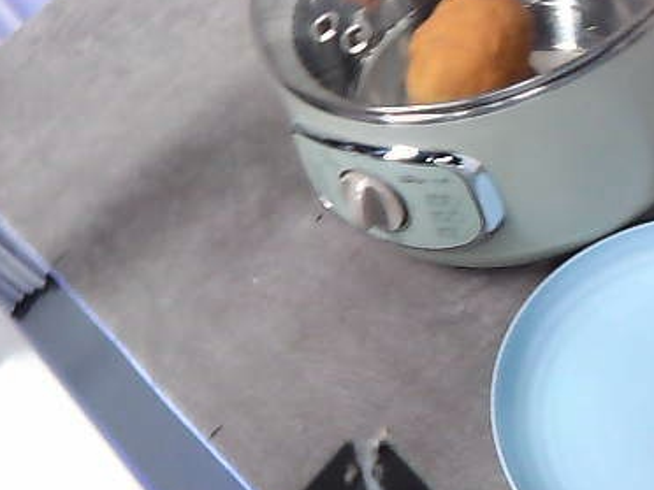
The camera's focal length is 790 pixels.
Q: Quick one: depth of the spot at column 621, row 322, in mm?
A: About 401 millimetres.
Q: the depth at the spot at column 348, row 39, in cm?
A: About 49.6 centimetres.
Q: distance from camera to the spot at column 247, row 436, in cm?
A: About 45.1 centimetres.
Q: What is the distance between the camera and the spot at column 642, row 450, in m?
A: About 0.359 metres.
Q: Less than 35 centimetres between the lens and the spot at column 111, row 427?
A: No.
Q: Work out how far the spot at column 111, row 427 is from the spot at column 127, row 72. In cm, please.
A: About 34.9 centimetres.
